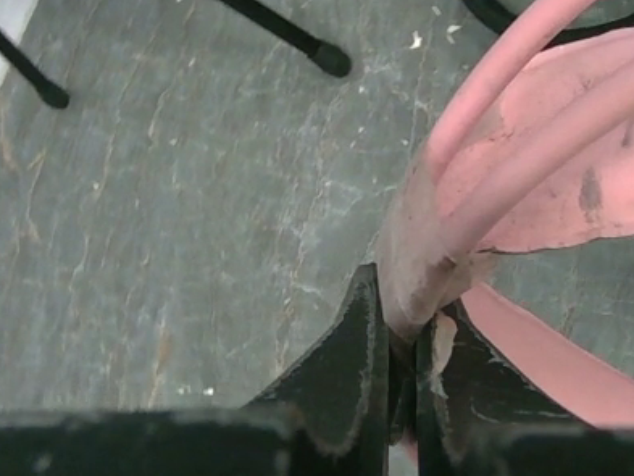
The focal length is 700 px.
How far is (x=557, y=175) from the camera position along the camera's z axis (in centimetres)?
10.0

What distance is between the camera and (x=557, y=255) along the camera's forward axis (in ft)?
1.215

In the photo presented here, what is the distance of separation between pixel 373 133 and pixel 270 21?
9.1cm

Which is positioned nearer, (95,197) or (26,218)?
(95,197)

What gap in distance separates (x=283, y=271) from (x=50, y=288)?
0.703 ft

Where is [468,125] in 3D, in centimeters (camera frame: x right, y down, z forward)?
(2.3, -1.7, 10.1)

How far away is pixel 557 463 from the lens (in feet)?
0.105

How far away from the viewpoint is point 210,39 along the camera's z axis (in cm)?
51.2

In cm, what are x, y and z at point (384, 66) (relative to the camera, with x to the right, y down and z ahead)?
(4.4, -10.8, 43.5)

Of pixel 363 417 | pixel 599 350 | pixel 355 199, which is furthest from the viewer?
pixel 355 199

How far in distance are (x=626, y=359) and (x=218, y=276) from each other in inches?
10.61

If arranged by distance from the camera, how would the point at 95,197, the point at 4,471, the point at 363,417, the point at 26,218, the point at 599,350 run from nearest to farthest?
the point at 4,471 < the point at 363,417 < the point at 599,350 < the point at 95,197 < the point at 26,218

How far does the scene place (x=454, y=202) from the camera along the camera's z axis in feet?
0.329

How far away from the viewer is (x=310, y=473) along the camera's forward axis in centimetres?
4.1

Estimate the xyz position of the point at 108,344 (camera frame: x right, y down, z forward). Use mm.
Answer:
(-148, 76, 540)

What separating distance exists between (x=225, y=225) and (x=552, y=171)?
0.410m

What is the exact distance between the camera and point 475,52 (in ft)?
1.322

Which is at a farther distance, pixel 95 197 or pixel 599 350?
pixel 95 197

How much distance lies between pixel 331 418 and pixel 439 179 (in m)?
0.043

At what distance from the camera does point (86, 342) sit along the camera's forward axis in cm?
55.1

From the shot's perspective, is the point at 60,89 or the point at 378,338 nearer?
the point at 378,338

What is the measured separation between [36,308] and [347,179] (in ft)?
0.947

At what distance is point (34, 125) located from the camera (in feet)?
1.978
